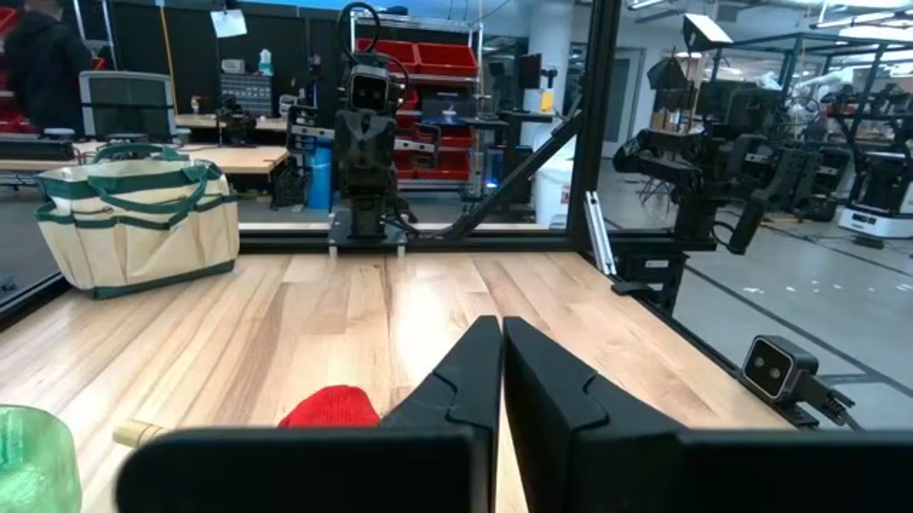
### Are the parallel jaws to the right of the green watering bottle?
yes

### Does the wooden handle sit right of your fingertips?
no

